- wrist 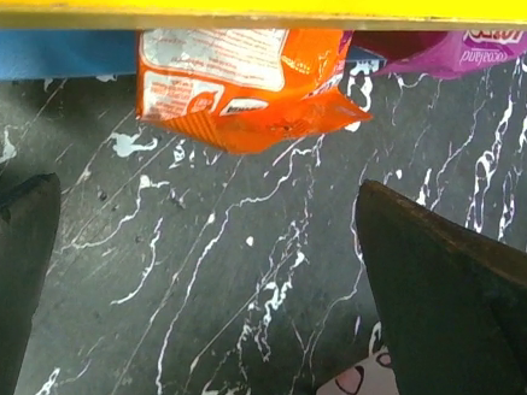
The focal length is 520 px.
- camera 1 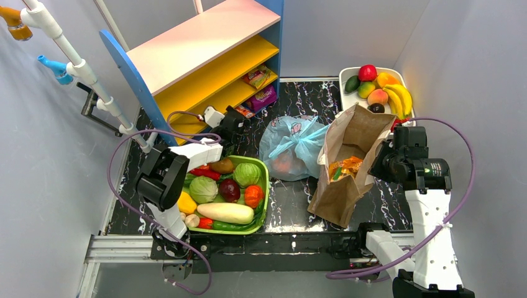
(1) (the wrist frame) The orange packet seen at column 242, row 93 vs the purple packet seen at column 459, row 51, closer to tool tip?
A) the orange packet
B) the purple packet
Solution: A)
